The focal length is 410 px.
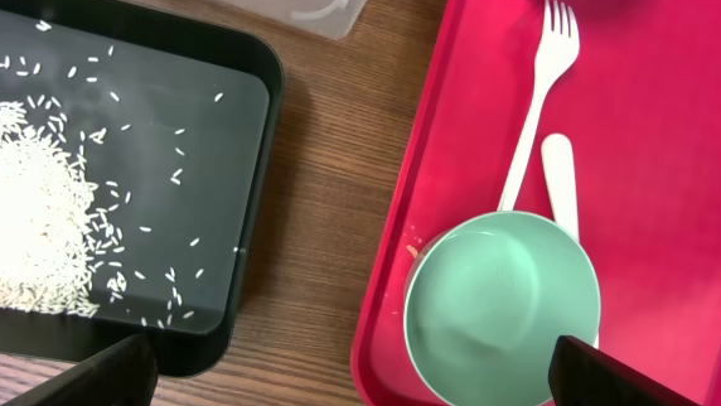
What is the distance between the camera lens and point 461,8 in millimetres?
274

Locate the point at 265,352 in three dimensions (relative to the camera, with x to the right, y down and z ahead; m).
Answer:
(-0.061, 0.096, 0.260)

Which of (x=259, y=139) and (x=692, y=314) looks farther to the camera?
(x=692, y=314)

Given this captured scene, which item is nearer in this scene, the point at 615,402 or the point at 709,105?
the point at 615,402

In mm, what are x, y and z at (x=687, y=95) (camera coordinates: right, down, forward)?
(241, -79, 303)

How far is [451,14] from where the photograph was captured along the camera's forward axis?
268 mm

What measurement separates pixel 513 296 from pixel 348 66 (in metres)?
0.189

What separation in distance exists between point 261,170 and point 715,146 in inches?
13.07

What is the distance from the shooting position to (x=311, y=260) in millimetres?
264

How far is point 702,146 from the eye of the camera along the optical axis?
1.003 ft

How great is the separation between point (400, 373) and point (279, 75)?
203 millimetres

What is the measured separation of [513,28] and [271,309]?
0.813 ft

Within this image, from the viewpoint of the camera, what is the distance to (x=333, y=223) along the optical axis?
0.872ft

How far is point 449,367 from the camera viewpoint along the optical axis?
26.5 centimetres

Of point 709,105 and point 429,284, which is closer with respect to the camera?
point 429,284

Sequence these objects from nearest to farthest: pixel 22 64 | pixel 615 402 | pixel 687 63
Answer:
pixel 615 402, pixel 22 64, pixel 687 63

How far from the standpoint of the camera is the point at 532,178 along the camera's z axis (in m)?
0.284

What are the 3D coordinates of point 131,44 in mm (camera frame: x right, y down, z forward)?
(-136, -94, 241)

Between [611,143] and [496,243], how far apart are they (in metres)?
0.117

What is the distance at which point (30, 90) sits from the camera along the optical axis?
9.18 inches

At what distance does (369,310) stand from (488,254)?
8.7 cm

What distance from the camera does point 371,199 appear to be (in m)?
0.270

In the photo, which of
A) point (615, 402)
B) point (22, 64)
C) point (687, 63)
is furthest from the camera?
point (687, 63)
